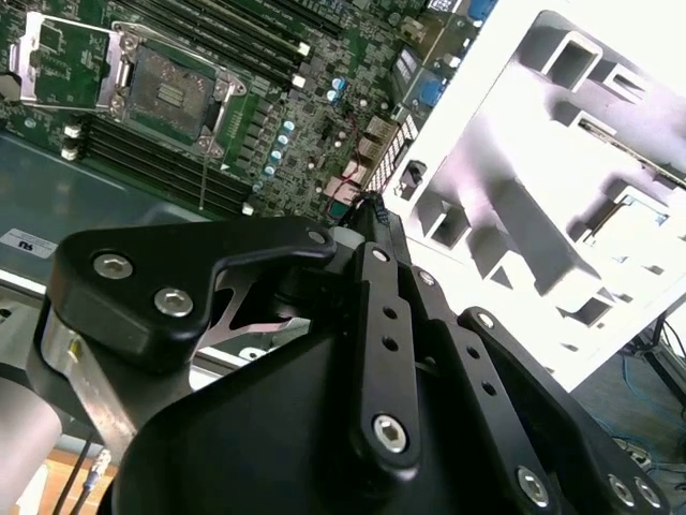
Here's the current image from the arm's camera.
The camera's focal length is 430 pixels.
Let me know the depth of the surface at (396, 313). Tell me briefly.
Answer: Somewhere near 0.097 meters.
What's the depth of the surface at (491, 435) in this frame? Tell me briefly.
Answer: I'd estimate 0.074 meters.
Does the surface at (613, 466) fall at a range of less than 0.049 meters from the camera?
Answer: No.
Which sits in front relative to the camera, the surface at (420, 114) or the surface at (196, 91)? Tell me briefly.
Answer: Going with the surface at (420, 114).
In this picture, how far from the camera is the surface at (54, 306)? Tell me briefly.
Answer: It's about 0.076 meters away.
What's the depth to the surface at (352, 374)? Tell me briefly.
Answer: Approximately 0.076 meters.
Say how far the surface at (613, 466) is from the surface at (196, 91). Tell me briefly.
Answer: roughly 0.335 meters
